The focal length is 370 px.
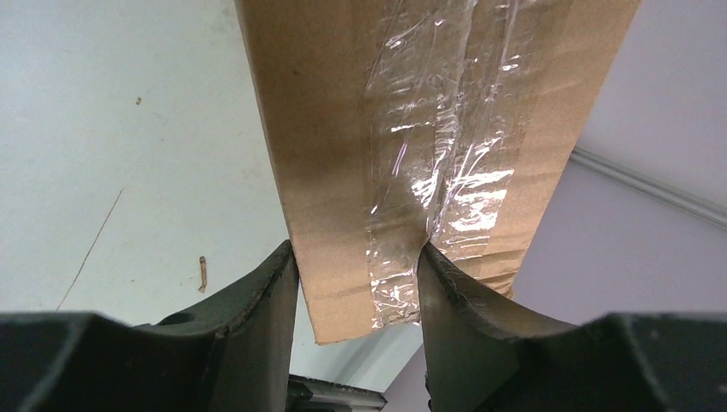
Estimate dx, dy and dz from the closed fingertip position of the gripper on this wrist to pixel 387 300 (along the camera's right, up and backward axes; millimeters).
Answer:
(12, -21, -4)

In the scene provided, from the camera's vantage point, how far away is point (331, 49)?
0.246 ft

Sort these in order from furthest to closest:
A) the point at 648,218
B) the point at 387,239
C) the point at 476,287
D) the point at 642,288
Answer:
the point at 648,218, the point at 642,288, the point at 387,239, the point at 476,287

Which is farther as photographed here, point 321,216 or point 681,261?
point 681,261

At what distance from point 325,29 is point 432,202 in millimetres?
64

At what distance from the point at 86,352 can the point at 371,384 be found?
66.6 centimetres

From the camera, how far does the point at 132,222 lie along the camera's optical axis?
18.2cm

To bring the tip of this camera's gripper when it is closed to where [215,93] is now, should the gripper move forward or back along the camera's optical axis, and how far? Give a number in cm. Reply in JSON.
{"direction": "forward", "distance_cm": 3.0}

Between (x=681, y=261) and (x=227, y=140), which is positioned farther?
(x=681, y=261)

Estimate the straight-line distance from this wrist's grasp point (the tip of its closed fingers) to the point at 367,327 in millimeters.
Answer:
41

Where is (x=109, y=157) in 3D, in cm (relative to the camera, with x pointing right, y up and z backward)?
(-11.2, 2.2, -16.0)

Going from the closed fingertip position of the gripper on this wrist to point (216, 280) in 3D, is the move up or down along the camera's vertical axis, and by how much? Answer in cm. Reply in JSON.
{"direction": "down", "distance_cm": 3.1}

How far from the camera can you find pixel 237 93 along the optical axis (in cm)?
18.8

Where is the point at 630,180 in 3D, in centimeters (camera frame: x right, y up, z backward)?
(59.5, 5.9, -82.2)

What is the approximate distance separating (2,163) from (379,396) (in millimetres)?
690

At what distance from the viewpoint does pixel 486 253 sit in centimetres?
14.6

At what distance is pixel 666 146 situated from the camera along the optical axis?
71.8 centimetres

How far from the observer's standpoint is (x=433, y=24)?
79mm

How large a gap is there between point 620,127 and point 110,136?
89.0 cm

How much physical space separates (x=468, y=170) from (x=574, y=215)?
0.85 meters

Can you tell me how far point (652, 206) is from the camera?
31.16 inches

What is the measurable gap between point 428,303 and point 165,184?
0.14 meters

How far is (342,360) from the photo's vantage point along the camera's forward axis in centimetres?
48.5

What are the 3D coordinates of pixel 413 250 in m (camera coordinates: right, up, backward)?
(0.017, -0.016, -0.133)

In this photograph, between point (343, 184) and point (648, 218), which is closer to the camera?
point (343, 184)

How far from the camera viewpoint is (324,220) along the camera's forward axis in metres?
0.11

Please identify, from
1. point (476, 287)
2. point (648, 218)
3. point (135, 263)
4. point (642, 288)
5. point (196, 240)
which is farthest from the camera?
point (648, 218)
